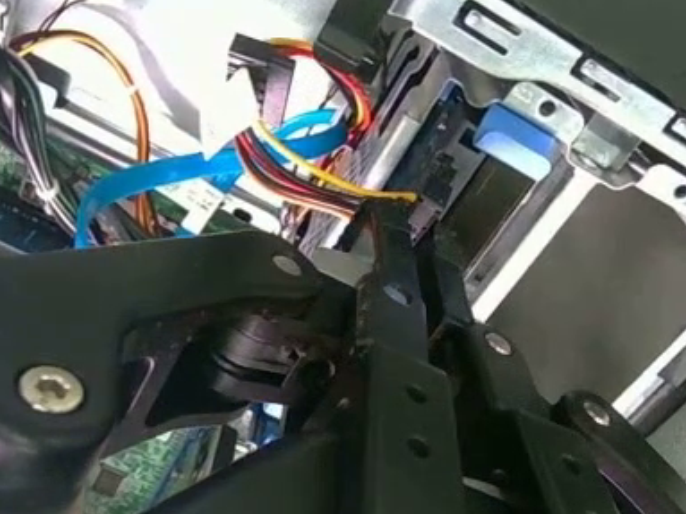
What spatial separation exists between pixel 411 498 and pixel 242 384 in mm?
43

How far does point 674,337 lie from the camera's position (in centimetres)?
16.3

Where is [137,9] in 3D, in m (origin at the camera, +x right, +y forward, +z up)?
(-0.084, 0.295, 0.101)

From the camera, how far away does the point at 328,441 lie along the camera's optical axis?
0.085 meters

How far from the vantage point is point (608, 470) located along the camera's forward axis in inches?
4.21

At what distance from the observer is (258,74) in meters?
0.167

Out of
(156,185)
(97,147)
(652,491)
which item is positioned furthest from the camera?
(97,147)

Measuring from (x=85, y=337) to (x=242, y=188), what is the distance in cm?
25.0

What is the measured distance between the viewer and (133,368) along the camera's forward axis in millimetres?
94

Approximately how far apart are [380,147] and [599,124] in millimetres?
49

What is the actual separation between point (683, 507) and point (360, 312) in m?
0.055

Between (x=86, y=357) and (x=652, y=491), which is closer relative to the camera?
(x=86, y=357)

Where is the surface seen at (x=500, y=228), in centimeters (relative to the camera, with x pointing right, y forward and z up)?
(3.7, 16.7, 0.7)

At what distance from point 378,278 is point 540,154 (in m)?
0.049

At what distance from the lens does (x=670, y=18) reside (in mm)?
123

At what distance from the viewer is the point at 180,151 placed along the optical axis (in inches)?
12.56

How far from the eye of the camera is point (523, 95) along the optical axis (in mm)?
144

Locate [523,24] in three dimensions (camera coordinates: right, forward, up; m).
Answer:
(0.032, 0.128, 0.041)

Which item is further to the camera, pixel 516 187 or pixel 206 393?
pixel 516 187

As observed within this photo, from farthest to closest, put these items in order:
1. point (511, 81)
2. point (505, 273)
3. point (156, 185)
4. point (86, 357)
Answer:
point (156, 185) > point (505, 273) > point (511, 81) > point (86, 357)

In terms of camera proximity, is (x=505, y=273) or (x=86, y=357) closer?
(x=86, y=357)

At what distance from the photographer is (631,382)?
170 mm

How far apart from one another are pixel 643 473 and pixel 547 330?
15.8cm
